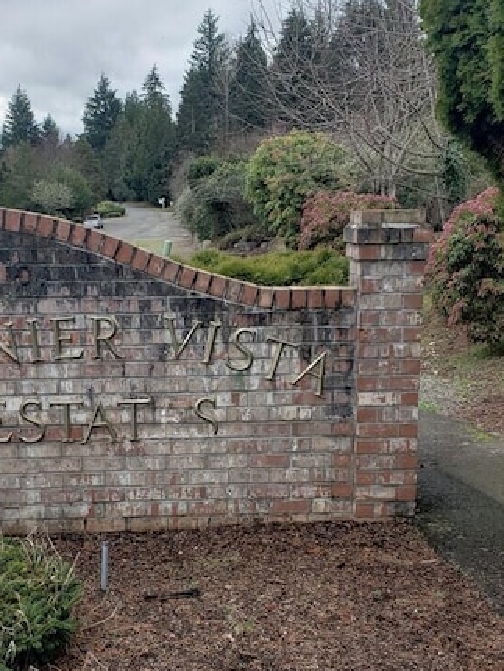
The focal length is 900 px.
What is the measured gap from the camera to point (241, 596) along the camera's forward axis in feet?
15.2

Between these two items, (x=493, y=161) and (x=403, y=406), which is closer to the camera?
(x=403, y=406)

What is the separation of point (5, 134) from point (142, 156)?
41.2ft

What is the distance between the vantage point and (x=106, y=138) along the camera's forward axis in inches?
2225

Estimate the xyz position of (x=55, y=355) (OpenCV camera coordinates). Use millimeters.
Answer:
(-1199, 120, 5462)

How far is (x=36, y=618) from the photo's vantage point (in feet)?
12.0

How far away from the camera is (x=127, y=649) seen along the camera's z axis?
3.95 meters

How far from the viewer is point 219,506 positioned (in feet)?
18.7

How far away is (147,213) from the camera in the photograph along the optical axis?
41.2 metres

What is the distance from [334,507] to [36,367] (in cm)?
209

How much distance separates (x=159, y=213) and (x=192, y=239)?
52.1ft

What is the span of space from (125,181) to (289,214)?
103ft

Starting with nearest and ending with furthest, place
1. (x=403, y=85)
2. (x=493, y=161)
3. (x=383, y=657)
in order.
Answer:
(x=383, y=657) → (x=493, y=161) → (x=403, y=85)

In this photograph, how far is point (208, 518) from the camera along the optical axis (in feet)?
18.7

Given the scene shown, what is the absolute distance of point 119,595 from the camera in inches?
182

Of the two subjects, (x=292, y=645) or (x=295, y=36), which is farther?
(x=295, y=36)

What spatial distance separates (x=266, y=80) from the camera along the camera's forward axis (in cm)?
1536

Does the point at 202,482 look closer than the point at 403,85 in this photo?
Yes

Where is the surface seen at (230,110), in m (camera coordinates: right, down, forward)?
(-0.93, -8.98, 37.63)

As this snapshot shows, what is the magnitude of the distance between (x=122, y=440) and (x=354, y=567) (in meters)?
1.63

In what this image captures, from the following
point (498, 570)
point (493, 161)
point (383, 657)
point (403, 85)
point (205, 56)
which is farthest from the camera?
point (205, 56)

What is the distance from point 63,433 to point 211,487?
1.00m

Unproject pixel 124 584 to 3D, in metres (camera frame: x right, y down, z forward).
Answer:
(-0.69, 1.35, 4.77)
